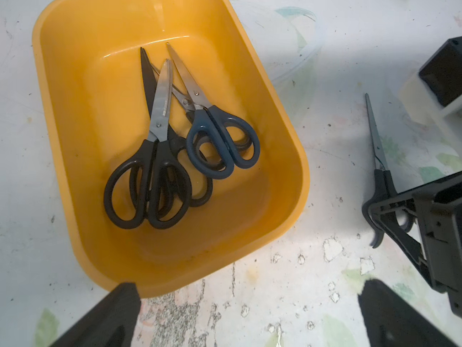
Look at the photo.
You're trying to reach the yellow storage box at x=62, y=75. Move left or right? My answer: left.
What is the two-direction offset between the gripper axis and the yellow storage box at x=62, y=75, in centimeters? It's 15.7 centimeters to the left and 4.6 centimeters up.
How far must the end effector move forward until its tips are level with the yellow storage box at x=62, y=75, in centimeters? The yellow storage box at x=62, y=75: 14.0 centimeters.
